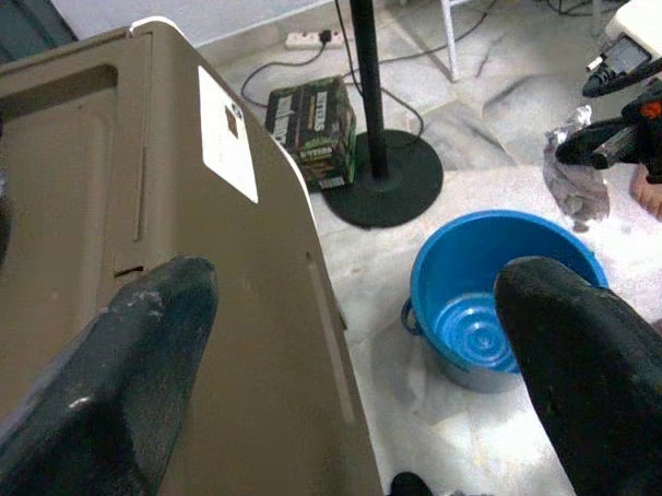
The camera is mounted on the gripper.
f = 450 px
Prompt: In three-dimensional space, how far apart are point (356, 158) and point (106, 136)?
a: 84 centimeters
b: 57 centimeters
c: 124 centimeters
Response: a

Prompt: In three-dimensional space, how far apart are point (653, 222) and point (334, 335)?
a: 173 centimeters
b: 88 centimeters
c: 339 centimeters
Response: b

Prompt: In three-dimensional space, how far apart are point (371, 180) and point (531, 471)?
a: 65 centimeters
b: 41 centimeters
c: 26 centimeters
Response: a

